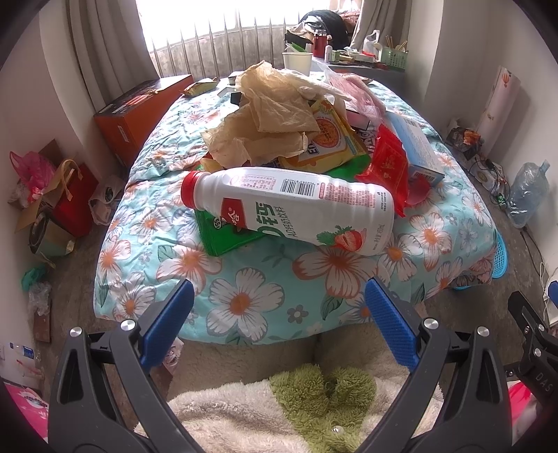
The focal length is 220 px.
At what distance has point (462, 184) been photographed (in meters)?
0.254

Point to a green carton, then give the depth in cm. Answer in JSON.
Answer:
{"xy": [227, 237], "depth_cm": 21.3}

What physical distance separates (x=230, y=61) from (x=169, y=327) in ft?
8.052

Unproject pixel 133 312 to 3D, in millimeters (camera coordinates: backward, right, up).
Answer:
(-168, -151, -94)

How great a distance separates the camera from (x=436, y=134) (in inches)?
12.74

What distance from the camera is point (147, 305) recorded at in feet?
0.565

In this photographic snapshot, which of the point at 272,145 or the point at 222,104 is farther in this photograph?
the point at 222,104

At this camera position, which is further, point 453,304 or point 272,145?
point 453,304

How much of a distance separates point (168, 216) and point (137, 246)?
5.5 cm

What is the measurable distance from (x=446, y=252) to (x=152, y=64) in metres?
1.525

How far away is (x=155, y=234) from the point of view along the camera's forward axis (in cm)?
22.2

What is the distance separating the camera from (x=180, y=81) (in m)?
0.801

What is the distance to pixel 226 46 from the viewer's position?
1596mm

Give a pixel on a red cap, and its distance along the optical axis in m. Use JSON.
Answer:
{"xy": [189, 189], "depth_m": 0.194}

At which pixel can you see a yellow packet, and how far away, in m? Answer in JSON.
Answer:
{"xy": [328, 139], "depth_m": 0.243}

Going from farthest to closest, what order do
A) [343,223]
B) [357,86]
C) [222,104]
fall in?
[222,104] > [357,86] > [343,223]

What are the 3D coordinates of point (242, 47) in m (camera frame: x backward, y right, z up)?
(-1.648, -0.388, 1.796)

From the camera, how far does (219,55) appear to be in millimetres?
1657

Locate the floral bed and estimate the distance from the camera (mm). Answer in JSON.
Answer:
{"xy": [244, 300], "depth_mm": 179}

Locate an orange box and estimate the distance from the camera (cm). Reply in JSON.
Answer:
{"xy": [139, 108], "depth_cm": 68.7}

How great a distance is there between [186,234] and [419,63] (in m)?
1.572

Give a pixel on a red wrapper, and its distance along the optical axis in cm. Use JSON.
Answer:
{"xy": [387, 167], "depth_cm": 23.4}

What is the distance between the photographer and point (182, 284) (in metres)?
0.099
